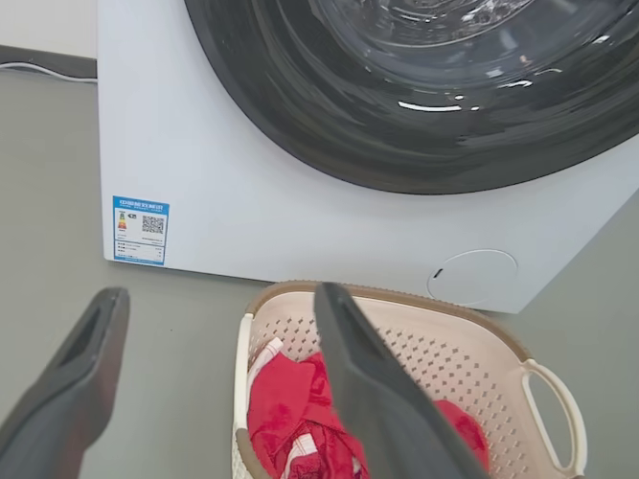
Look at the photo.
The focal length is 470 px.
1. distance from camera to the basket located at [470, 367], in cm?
55.0cm
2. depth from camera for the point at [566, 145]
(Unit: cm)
51.1cm
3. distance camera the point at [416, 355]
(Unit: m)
0.570m
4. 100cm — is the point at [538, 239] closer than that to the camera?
yes
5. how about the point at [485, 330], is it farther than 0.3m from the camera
yes
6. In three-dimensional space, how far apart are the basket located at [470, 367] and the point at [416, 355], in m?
0.058m
